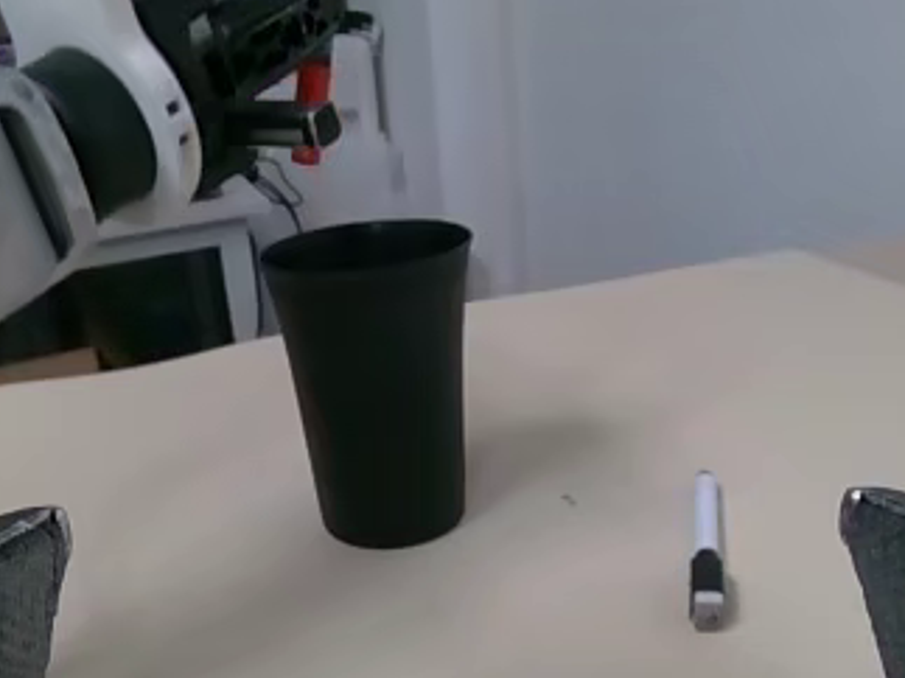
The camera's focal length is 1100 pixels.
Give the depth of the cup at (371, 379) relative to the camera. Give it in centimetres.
I'd say 38.7 centimetres.
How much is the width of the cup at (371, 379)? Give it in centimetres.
Around 6.3 centimetres across.
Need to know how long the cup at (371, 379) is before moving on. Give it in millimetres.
Around 127 millimetres, longest side.
